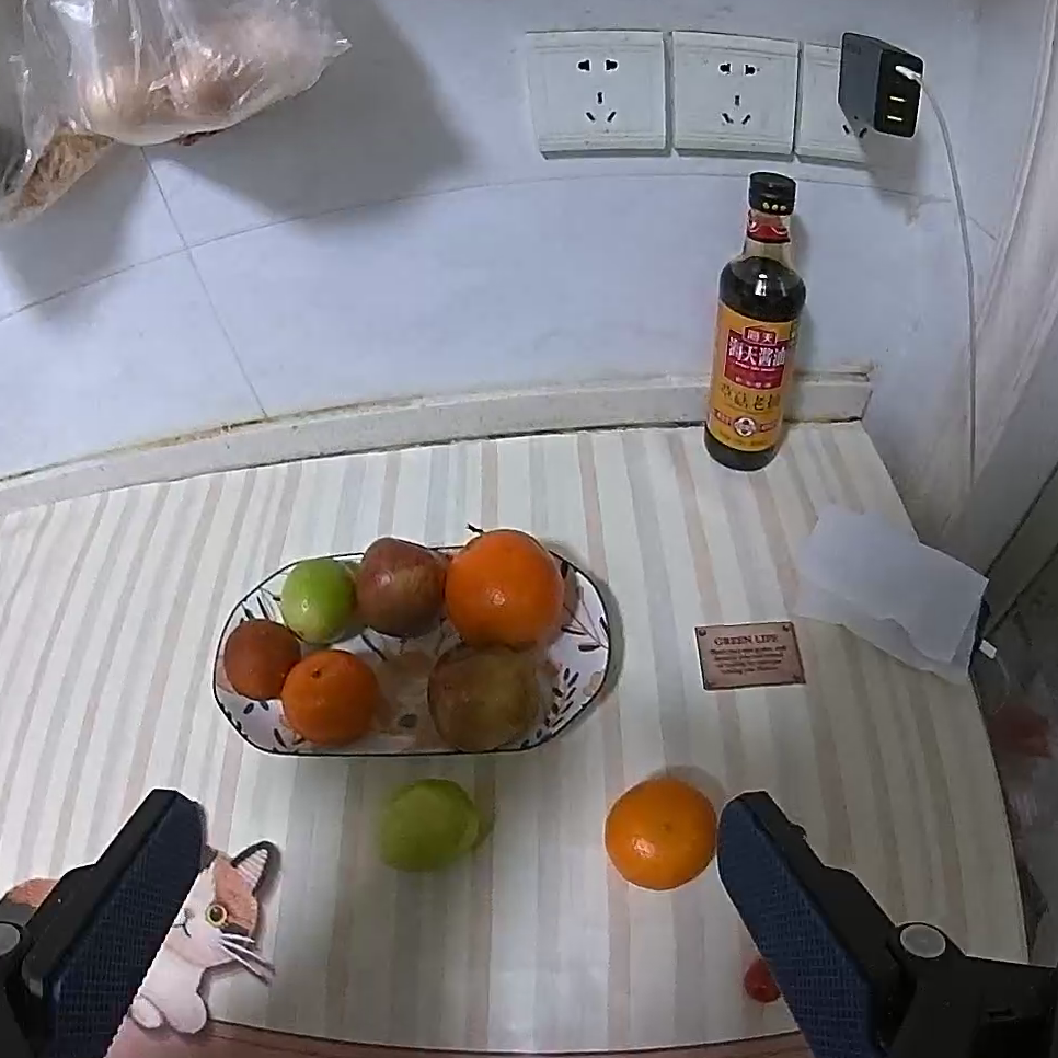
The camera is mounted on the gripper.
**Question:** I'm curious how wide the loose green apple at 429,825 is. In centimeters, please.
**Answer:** 6.3 centimeters.

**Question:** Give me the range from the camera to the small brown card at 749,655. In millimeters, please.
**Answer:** 431 millimeters.

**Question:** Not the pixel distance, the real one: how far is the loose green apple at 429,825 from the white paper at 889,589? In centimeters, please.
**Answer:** 35.0 centimeters.

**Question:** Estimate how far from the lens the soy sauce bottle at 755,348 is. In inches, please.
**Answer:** 16.3 inches.

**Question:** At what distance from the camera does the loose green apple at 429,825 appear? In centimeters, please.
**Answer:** 36.0 centimeters.

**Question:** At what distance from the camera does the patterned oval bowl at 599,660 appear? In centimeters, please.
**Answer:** 42.1 centimeters.

